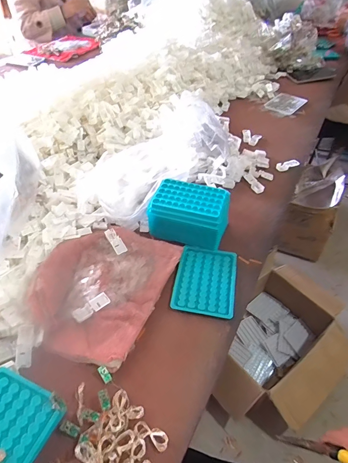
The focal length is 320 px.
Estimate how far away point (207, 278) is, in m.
0.519
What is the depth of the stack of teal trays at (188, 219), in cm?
57.9
